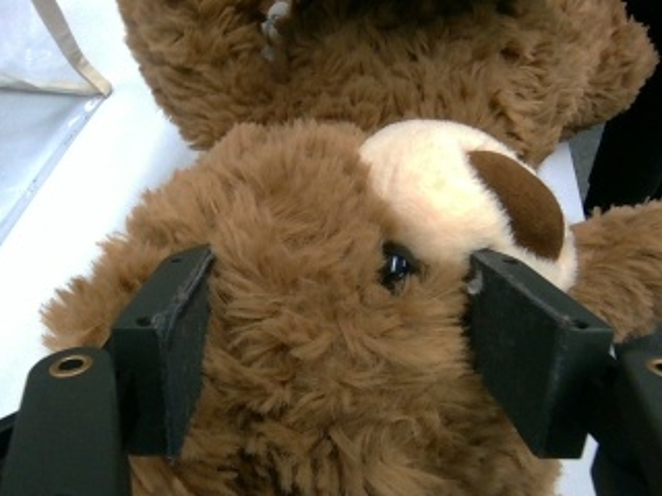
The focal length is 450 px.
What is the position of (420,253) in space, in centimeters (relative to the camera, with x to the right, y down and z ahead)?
(2.0, 0.1, 10.1)

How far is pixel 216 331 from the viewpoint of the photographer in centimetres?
9.0

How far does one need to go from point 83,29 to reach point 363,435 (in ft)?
1.290

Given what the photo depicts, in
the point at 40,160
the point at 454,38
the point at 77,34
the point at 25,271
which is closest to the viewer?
the point at 454,38

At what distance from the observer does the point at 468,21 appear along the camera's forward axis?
0.602ft

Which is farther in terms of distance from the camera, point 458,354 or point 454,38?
point 454,38

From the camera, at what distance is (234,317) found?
91 mm

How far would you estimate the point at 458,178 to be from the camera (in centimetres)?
10.9

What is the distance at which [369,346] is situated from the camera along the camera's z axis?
9.1 cm

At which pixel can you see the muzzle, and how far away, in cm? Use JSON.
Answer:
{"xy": [439, 187], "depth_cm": 11.7}

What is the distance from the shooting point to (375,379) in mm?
90

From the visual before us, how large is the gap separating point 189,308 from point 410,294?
4.6 centimetres

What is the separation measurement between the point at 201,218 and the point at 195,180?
1.9cm

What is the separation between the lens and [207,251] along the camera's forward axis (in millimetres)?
96

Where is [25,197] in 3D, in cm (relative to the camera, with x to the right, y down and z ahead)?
(-17.7, -2.9, 24.7)

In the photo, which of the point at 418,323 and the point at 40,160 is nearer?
the point at 418,323

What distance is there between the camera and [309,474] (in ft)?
0.280
